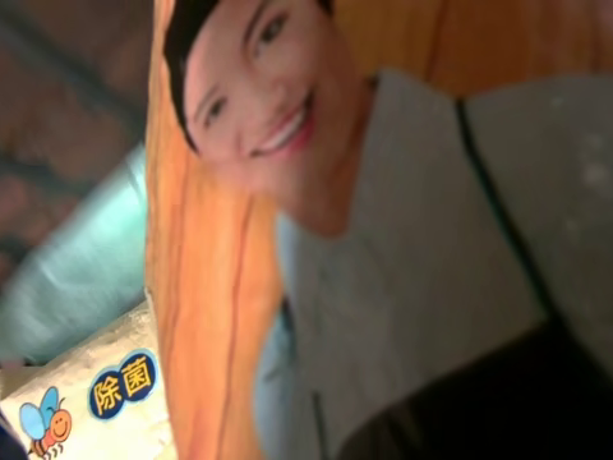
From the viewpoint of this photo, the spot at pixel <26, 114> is 4.8 inches away.
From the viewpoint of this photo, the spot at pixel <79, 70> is 4.6 inches away.
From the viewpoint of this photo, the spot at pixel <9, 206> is 6.0 inches away.
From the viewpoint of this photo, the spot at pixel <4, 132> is 4.8 inches away.
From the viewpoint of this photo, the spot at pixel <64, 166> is 5.8 inches away.
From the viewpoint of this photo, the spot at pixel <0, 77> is 4.2 inches away.
